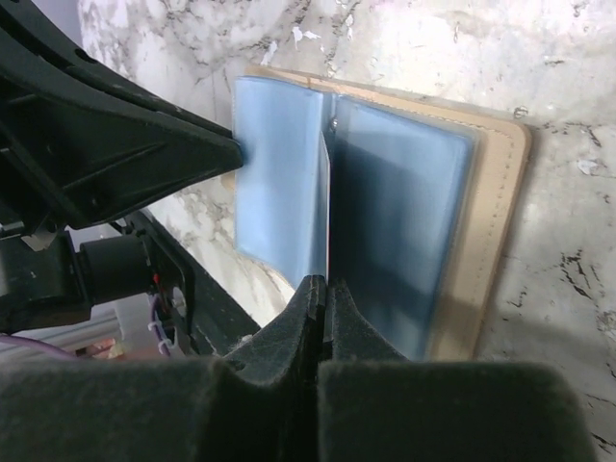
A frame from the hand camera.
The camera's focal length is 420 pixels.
Answer this for the image: the spot at x=170, y=131 closer to the camera than the spot at x=515, y=157? (yes/no) Answer: no
Distance from camera to the spot at x=166, y=181 minus distance to the spot at x=486, y=75: what is it (m)? Answer in a sentence. Answer: The extra depth of the spot at x=166, y=181 over the spot at x=486, y=75 is 0.095 meters.
Give me the depth of the spot at x=208, y=144. Measure in m. Answer in a sentence. Answer: The camera sees the spot at x=208, y=144 at a depth of 0.202 meters.
Which one is more in the foreground, the spot at x=274, y=99 or the spot at x=140, y=194? Answer in a sentence. Answer: In this photo, of the spot at x=274, y=99 and the spot at x=140, y=194, the one closer to the camera is the spot at x=274, y=99.
Checking: how far is the spot at x=140, y=194 from the spot at x=515, y=157 (m)? Answer in a sentence. Answer: The distance of the spot at x=140, y=194 from the spot at x=515, y=157 is about 0.172 meters.
